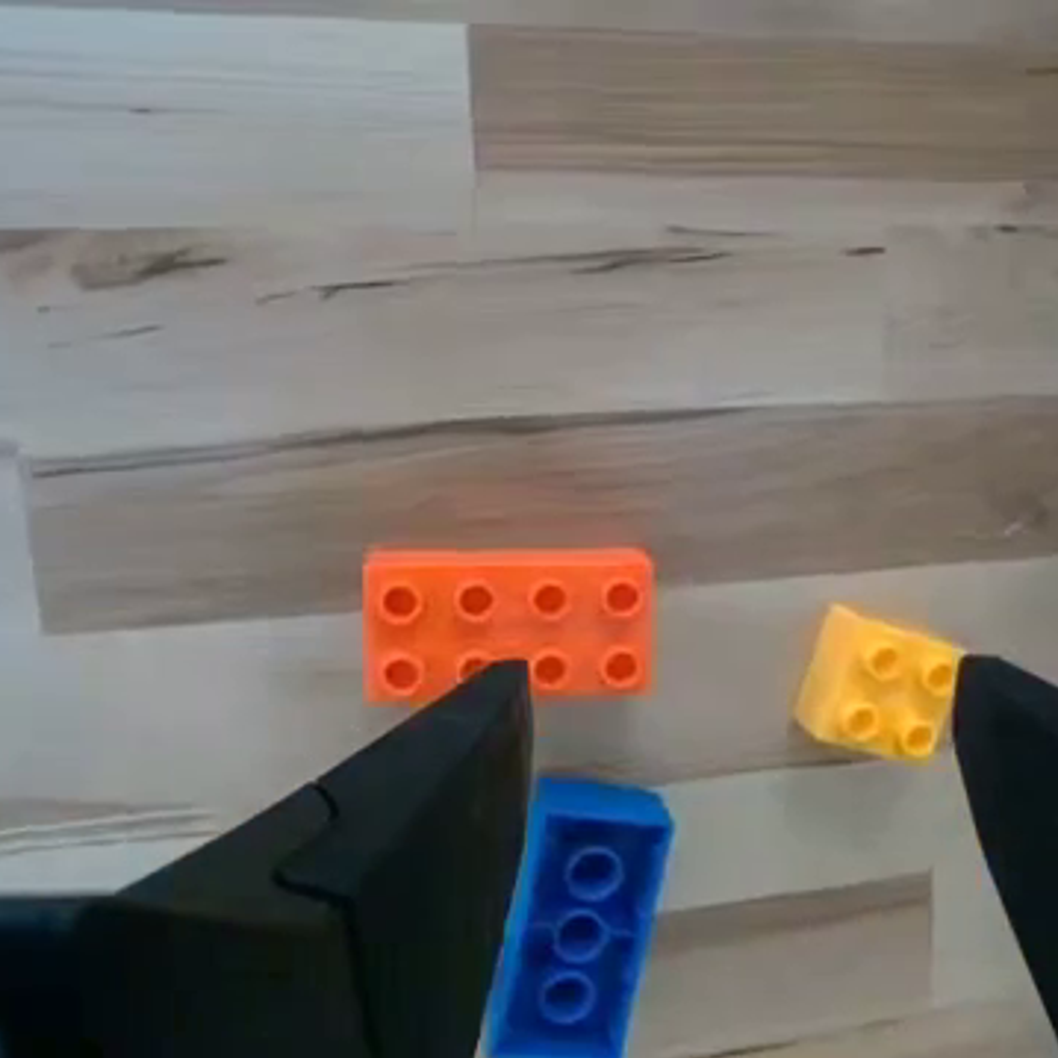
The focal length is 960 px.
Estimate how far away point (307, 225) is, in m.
0.212
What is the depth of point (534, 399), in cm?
22.8
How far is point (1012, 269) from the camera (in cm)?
24.9
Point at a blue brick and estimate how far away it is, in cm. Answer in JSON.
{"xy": [582, 903], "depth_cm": 22.7}
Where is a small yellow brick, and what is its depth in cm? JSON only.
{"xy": [879, 685], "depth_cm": 23.8}
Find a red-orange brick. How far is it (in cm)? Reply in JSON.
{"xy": [511, 626], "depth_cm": 21.7}
